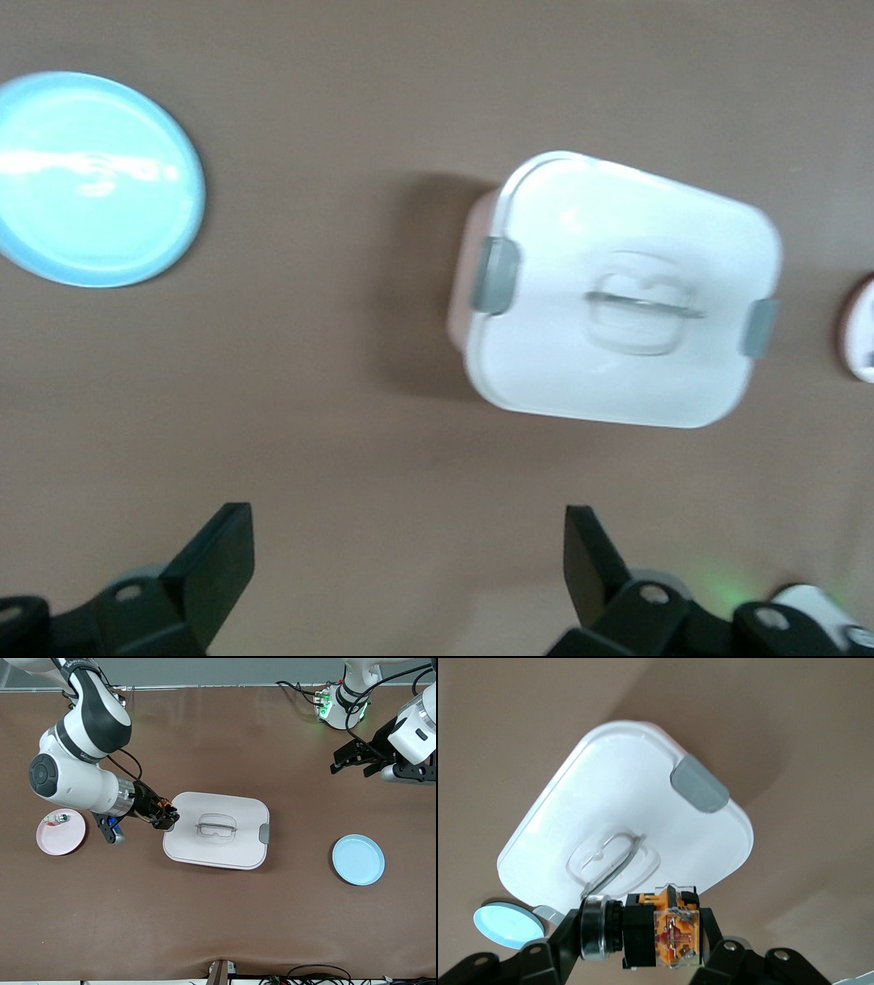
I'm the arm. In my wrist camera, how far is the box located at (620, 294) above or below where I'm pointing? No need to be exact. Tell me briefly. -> Shift 0.07 meters up to line up.
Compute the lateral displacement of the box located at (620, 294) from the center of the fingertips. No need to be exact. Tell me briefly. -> 0.18 meters to the right, more or less.
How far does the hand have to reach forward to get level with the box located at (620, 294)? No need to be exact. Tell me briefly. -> About 0.35 meters.
